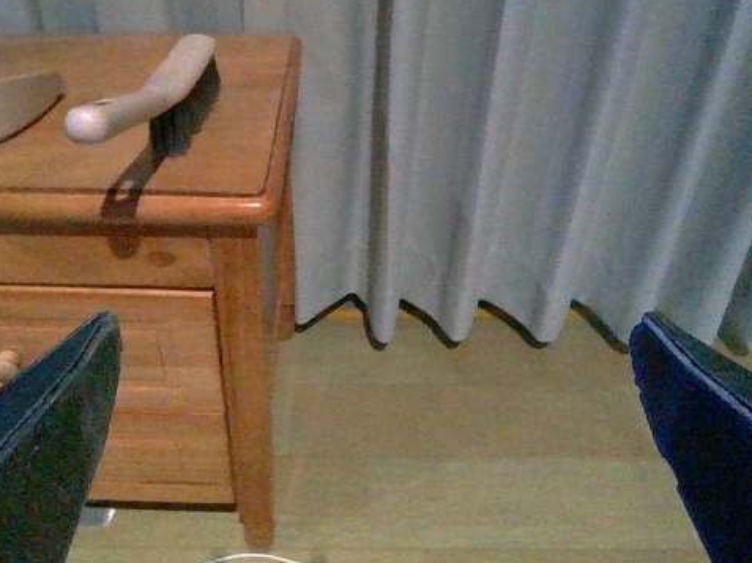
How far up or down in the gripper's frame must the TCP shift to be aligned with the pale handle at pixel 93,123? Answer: 7.1 centimeters down
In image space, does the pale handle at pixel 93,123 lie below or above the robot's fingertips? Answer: above
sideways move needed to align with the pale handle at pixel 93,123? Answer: 13.5 centimeters to the left
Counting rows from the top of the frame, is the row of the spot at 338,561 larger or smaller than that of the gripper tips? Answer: larger
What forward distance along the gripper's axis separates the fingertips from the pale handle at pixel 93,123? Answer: 24.8 centimeters
